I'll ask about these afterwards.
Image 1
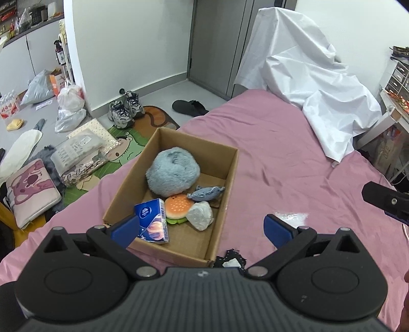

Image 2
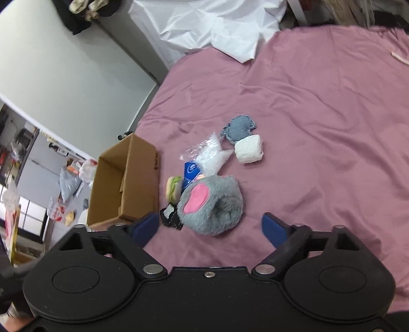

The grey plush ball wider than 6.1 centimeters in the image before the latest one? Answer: yes
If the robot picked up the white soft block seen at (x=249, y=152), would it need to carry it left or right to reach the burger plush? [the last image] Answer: left
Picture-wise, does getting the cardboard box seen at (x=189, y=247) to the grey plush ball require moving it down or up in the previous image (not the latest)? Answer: up
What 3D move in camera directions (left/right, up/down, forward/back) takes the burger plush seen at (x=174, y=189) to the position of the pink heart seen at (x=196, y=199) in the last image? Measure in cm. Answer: 4.5 centimeters to the right, 0.5 centimeters down, 7.1 centimeters back
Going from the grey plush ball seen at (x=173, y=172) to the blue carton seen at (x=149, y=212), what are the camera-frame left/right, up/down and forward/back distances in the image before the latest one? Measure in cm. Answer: 3.9 centimeters to the left, 6.5 centimeters down, 0.8 centimeters back
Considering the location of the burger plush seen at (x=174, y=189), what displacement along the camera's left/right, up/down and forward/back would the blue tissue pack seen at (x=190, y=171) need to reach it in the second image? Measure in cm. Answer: 2.7 centimeters to the left, 3.1 centimeters down, 2.4 centimeters back
